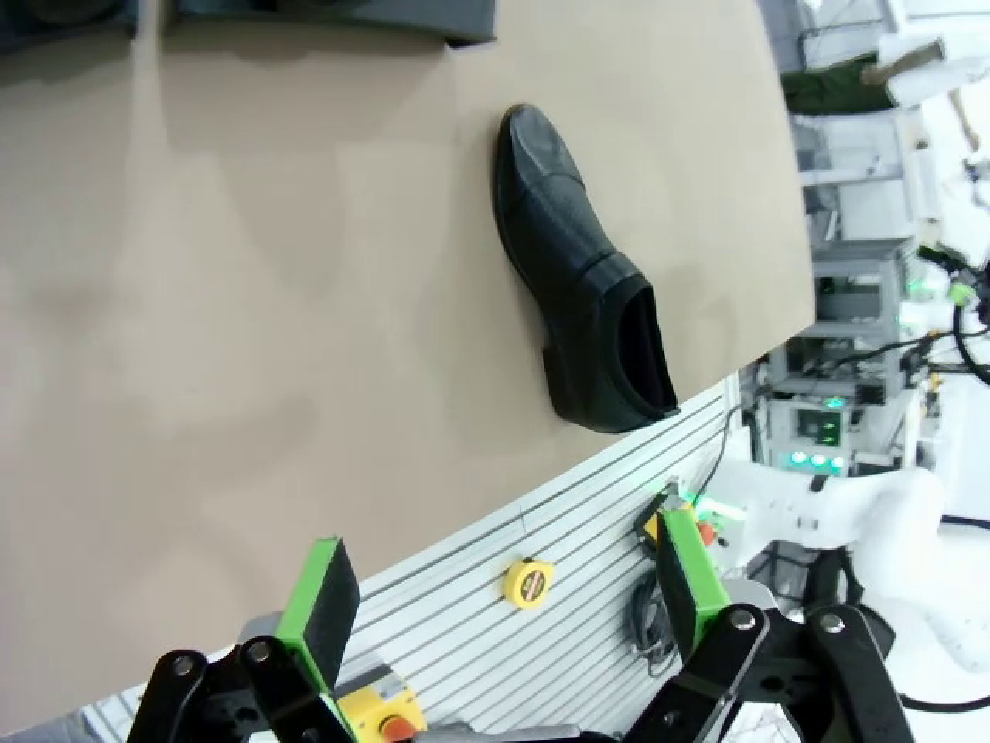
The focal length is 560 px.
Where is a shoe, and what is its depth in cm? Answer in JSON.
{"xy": [588, 296], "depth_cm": 40.0}
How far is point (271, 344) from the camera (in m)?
0.330
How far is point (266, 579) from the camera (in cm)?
33.4
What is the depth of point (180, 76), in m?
0.271
